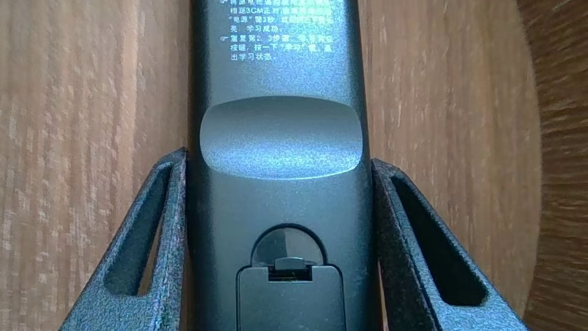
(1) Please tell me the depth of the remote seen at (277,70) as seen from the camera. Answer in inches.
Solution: ~3.6in
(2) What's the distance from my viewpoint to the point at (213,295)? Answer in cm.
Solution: ~8.1cm
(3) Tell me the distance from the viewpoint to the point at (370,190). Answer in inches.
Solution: ~3.6in
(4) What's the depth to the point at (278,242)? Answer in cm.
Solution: ~8.4cm
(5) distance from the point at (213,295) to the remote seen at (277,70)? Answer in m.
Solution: ~0.046m
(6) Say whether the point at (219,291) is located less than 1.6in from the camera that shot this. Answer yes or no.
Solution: No
